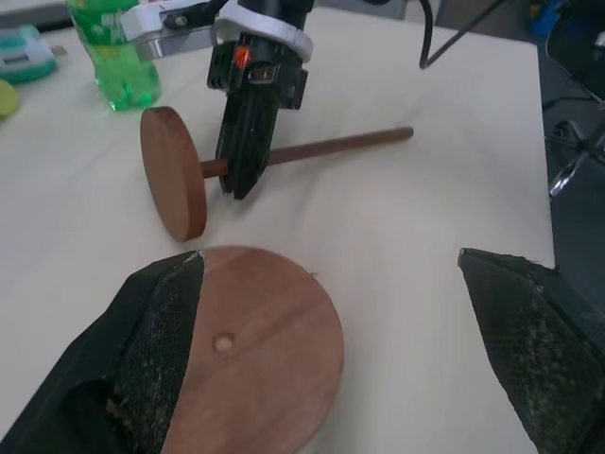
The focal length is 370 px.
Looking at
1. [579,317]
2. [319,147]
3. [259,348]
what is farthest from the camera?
[319,147]

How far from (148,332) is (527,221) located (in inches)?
12.55

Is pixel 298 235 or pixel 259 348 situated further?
pixel 298 235

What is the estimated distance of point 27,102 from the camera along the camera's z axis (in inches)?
16.28

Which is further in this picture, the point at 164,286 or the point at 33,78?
the point at 33,78

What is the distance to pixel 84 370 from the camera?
0.057 metres

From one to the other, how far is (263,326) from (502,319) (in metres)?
0.159

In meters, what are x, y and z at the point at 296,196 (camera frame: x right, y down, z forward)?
(-0.005, -0.027, 0.315)

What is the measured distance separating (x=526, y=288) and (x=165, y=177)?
0.225 m

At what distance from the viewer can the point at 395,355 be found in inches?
8.79

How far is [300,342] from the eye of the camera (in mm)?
215

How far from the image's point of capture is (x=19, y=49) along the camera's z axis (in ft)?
1.435

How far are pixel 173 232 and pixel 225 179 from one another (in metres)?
0.054

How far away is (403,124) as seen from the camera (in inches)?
15.41

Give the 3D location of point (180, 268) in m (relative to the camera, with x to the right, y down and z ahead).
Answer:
(-0.028, 0.009, 0.084)

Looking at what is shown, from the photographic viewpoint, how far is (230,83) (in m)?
0.250

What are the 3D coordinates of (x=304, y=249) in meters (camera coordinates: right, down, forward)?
(0.002, 0.015, 0.276)

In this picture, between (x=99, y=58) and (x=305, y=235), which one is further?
(x=99, y=58)

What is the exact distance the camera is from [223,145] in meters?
0.273

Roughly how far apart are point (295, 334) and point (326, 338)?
0.060ft

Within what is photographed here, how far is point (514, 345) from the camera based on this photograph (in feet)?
0.252

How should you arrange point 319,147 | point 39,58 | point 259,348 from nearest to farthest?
point 259,348, point 319,147, point 39,58

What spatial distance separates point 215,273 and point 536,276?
20.1cm
